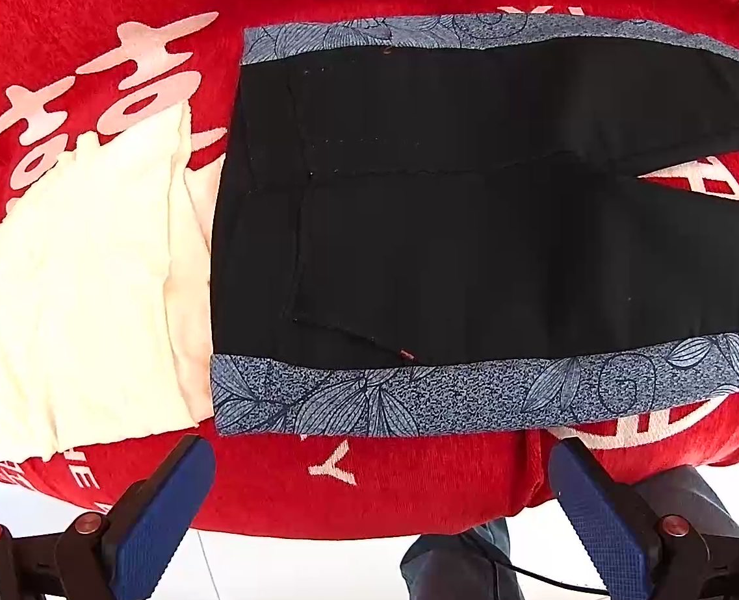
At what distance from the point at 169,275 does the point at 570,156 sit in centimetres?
32.1

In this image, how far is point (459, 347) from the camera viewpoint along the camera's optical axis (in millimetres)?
258

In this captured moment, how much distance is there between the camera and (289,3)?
32.5 centimetres

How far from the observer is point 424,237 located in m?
0.271

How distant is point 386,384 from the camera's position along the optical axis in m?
0.255

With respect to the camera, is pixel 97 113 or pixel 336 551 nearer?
pixel 97 113

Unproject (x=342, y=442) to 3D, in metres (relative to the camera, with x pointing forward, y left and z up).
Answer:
(0.276, 0.020, -0.103)

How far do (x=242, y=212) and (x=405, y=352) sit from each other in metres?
0.156

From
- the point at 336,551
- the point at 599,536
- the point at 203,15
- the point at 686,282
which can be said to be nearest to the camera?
the point at 599,536

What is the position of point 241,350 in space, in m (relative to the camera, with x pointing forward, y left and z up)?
(0.256, 0.085, -0.033)

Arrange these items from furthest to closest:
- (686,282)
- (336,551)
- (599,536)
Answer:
(336,551) > (686,282) > (599,536)

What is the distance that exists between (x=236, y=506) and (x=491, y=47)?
0.479m

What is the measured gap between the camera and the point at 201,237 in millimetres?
289

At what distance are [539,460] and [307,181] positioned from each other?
0.911ft

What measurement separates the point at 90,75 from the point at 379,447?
0.529 m

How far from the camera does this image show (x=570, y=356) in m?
0.249

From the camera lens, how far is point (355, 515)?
289mm

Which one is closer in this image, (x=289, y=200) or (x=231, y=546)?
(x=289, y=200)

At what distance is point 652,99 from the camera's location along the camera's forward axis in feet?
0.869

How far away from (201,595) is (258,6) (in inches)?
46.76

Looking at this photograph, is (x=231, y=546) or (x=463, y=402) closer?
(x=463, y=402)

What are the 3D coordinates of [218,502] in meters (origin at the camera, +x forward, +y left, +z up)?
(0.298, 0.132, -0.174)

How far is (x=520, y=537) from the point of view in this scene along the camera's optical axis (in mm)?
726
